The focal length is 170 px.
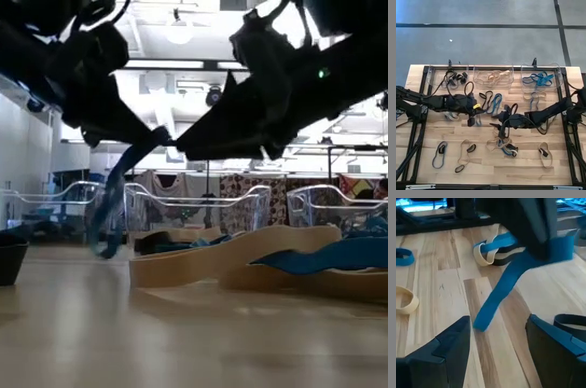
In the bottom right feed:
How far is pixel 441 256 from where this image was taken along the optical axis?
0.362 metres

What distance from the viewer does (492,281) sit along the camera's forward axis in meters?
0.303

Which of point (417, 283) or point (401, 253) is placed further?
point (401, 253)

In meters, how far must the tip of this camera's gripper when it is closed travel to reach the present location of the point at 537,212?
0.081

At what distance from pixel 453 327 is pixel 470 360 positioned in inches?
5.11

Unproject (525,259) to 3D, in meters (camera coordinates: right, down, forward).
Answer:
(0.028, -0.028, 0.144)

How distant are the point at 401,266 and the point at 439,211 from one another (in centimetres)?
24.7

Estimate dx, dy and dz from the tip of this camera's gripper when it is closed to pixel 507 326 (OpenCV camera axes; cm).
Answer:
(1.6, 2.7, 12.5)

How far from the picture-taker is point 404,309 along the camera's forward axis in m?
0.239

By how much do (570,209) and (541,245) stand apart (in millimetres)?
313

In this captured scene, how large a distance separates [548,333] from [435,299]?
0.730ft

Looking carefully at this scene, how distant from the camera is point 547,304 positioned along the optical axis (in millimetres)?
264

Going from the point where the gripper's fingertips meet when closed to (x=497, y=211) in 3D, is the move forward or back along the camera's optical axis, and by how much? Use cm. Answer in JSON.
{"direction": "forward", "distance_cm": 3.7}

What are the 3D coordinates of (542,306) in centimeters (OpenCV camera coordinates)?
(7.8, 1.9, 26.1)

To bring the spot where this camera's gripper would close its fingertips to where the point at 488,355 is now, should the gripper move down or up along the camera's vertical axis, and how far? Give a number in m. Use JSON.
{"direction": "down", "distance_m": 0.056}

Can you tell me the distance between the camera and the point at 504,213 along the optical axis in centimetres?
14.2

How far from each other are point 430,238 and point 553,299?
329mm

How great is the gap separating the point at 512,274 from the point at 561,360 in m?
0.098

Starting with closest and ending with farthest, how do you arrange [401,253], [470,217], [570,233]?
[401,253] < [570,233] < [470,217]

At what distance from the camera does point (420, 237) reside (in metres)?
0.426

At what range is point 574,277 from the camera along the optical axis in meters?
0.311

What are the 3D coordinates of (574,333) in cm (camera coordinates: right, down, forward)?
(9.7, 4.7, 20.1)

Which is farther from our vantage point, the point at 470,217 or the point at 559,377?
the point at 470,217

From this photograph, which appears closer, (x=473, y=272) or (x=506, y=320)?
(x=506, y=320)

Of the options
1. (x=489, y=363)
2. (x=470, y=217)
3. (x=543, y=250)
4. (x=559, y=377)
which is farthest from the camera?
(x=470, y=217)

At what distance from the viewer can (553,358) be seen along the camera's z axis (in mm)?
73

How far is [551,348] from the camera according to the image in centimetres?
7.4
